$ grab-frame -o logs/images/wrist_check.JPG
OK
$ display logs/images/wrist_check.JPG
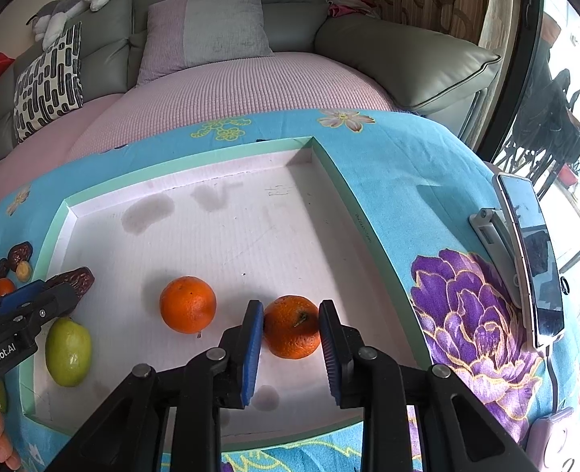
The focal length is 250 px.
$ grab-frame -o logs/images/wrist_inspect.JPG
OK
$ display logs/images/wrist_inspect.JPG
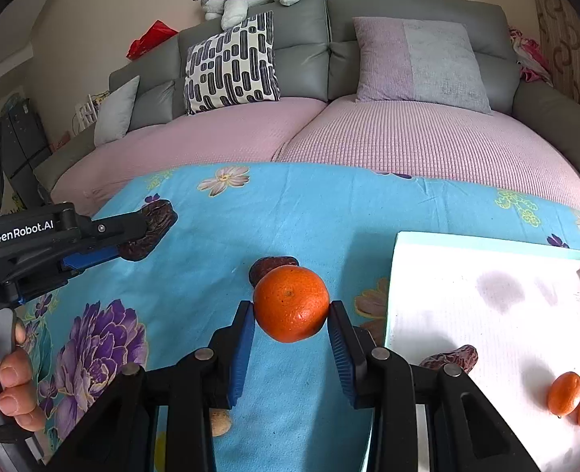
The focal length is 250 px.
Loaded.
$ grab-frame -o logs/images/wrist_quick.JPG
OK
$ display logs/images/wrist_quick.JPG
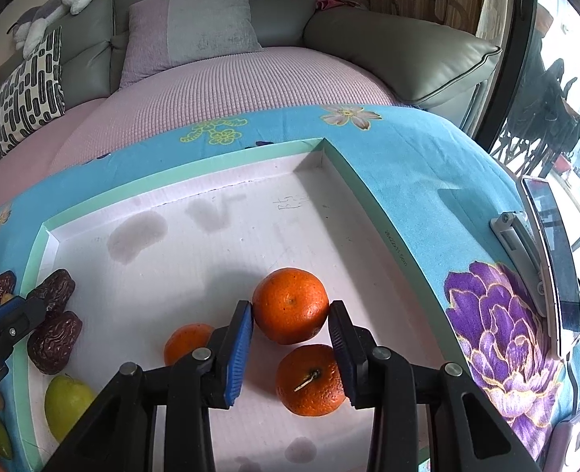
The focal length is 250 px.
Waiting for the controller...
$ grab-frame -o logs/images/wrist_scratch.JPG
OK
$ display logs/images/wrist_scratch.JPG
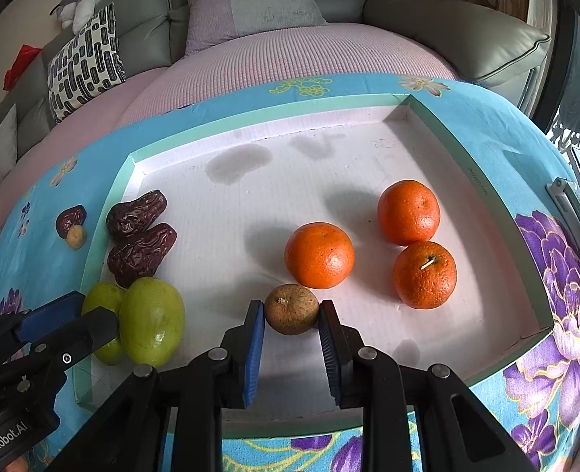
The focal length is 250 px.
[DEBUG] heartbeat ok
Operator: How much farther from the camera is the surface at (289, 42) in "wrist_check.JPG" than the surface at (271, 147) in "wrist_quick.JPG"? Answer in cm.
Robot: 46.4
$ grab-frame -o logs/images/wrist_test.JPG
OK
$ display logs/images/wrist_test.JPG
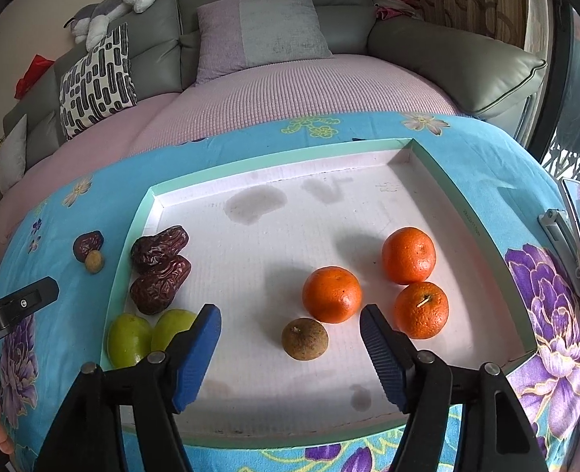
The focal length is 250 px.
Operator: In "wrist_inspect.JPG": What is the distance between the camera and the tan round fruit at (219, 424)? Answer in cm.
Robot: 11.8
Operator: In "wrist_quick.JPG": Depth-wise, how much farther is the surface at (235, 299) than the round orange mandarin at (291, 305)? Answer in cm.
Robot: 4.4
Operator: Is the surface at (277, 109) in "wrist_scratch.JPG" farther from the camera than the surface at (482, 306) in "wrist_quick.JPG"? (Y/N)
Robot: Y.
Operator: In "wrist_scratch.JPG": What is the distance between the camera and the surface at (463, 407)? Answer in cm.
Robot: 4.7
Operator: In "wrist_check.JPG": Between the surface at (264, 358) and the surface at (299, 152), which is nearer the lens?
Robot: surface at (264, 358)
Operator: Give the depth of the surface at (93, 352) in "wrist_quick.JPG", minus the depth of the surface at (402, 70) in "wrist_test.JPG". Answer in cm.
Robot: -34.2
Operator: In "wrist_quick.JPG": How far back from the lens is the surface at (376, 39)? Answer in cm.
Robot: 39.2
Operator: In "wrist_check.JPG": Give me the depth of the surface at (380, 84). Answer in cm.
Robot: 43.0
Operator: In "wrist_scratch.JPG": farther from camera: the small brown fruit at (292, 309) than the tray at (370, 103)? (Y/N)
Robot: N.
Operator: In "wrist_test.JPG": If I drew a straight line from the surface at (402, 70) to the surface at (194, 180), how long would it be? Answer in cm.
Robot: 55.4
